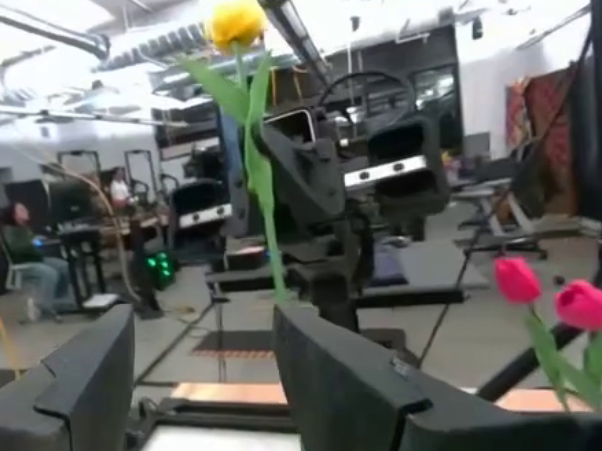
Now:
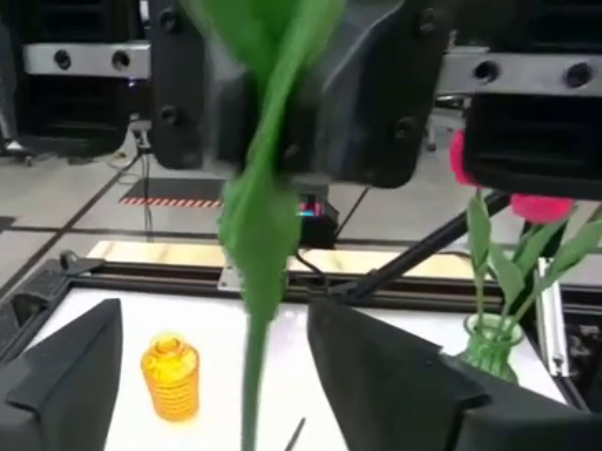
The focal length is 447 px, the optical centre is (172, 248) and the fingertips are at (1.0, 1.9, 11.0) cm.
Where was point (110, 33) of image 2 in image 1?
[217, 201]
